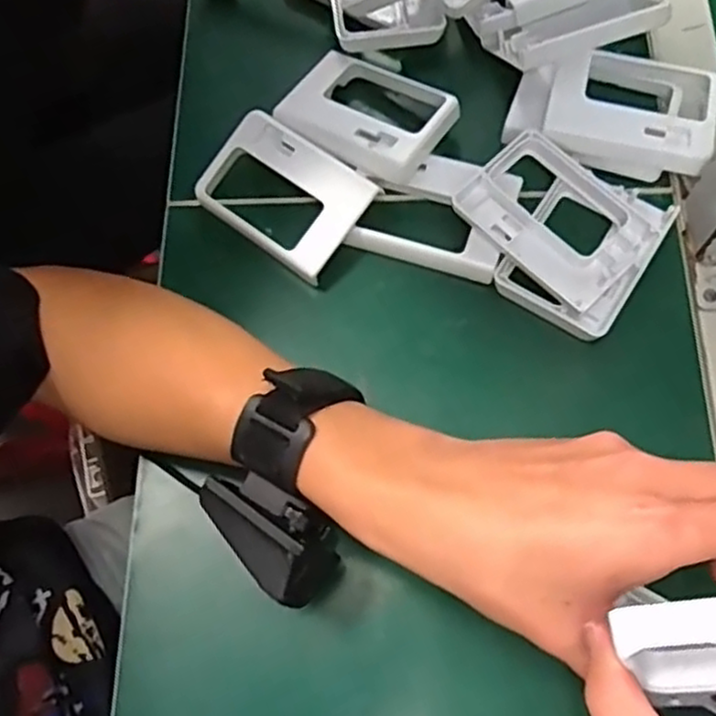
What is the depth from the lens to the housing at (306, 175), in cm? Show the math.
Opposite edges: (218, 152), (346, 238)
Real size across the view ≈ 8.7 cm
Size in the image = √((346 - 218)² + (238 - 152)²) = 154 px
Focal length ≈ 720 px
Distance from the camera = focal length · real size / size in the image = 720 · 8.7 / 154 = 40.7 cm
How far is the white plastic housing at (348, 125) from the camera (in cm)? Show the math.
Opposite edges: (301, 79), (435, 146)
Real size across the view ≈ 8.8 cm
Size in the image = √((435 - 301)² + (146 - 79)²) = 150 px
Distance from the camera = focal length · real size / size in the image = 720 · 8.8 / 150 = 42.2 cm
